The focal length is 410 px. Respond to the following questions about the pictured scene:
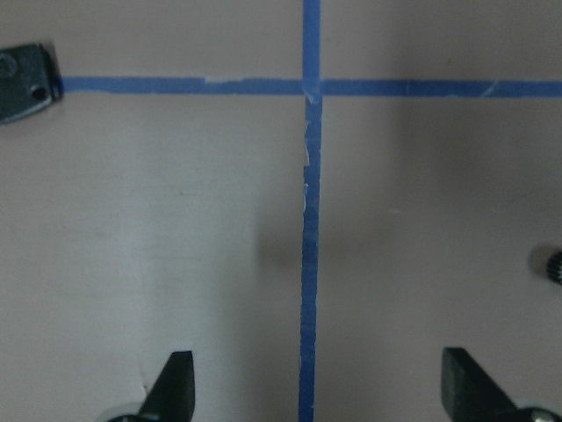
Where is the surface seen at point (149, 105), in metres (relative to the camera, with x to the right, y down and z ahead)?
(-0.079, -0.064, 0.242)

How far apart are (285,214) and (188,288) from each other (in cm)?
7.7

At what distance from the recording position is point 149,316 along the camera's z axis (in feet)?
0.85

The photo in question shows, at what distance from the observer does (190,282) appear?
25.5cm

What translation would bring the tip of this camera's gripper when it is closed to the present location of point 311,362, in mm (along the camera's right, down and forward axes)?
(5, 38, 100)

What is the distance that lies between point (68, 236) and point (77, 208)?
1.9 cm

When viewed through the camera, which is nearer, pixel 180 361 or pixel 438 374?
pixel 180 361

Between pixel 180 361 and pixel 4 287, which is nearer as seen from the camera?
pixel 180 361

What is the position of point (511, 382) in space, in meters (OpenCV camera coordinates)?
(0.146, 0.109, 0.260)

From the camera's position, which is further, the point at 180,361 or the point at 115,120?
the point at 115,120

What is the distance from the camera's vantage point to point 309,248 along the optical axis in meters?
0.25

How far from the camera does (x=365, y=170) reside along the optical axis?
0.24 metres

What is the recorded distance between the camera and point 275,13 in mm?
235

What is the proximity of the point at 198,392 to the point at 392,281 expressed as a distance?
0.14 m

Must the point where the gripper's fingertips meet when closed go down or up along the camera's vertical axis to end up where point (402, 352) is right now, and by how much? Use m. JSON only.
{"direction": "down", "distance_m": 0.032}

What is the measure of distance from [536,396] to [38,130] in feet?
1.16

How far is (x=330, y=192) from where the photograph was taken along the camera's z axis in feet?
0.81

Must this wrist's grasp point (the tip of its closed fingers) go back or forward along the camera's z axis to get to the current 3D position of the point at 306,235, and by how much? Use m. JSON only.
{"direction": "forward", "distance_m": 0.090}

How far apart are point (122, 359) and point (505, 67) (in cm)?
29.5

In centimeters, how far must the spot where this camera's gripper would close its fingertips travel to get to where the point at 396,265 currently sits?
11.1

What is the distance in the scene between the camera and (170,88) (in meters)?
0.24

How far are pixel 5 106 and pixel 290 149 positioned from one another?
166 millimetres

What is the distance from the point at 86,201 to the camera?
25.0 centimetres

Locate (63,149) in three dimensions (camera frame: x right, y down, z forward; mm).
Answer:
(-133, -39, 246)

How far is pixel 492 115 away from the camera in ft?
0.79
